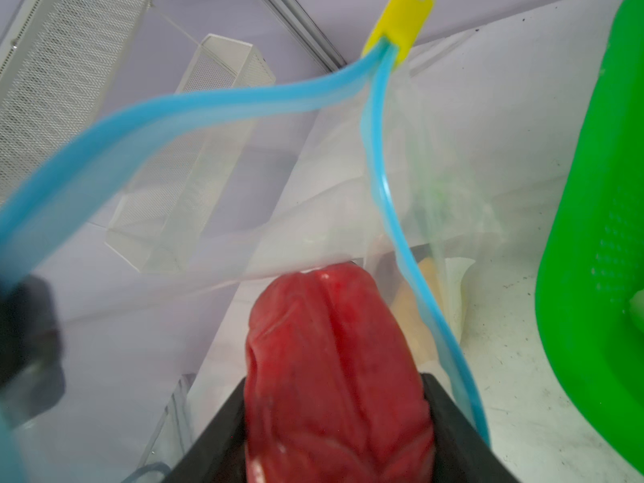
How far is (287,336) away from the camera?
0.264 feet

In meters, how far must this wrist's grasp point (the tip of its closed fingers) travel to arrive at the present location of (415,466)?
0.034

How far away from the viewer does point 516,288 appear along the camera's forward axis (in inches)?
8.53

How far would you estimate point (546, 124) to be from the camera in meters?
0.238

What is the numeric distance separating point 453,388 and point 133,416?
66.8 cm

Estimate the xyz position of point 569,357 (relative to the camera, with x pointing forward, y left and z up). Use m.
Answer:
(0.115, -0.110, -0.048)

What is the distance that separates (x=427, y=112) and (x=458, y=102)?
0.041 m

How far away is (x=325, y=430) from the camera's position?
0.226 feet

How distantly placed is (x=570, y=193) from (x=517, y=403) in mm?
150

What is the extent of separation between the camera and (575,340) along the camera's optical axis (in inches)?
4.57

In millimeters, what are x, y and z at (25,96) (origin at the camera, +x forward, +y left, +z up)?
(283, 296, 137)

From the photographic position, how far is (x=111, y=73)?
1.074 ft

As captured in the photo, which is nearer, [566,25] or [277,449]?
[277,449]

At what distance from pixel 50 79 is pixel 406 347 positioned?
41.3 centimetres

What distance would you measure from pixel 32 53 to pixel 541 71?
50.8cm

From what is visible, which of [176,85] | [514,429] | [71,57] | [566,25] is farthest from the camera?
[176,85]

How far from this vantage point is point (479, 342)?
0.736 ft

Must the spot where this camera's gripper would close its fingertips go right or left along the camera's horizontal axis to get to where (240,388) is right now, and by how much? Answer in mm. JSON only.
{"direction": "left", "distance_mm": 29}

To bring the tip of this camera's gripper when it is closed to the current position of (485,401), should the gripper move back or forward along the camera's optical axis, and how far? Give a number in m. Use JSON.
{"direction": "forward", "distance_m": 0.113}

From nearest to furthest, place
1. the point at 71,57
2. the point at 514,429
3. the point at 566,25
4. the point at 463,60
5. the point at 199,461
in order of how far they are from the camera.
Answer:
1. the point at 199,461
2. the point at 514,429
3. the point at 566,25
4. the point at 71,57
5. the point at 463,60

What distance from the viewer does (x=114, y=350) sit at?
1.765ft

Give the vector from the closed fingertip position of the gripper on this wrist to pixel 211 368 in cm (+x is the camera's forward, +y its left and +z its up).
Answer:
(44.5, 21.6, -18.1)

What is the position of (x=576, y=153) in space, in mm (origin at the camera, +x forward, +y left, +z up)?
(133, -133, 43)

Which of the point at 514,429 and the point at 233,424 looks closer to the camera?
the point at 233,424

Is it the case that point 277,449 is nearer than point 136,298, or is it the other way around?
point 277,449

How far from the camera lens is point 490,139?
27.4 cm

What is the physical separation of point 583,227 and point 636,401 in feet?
0.232
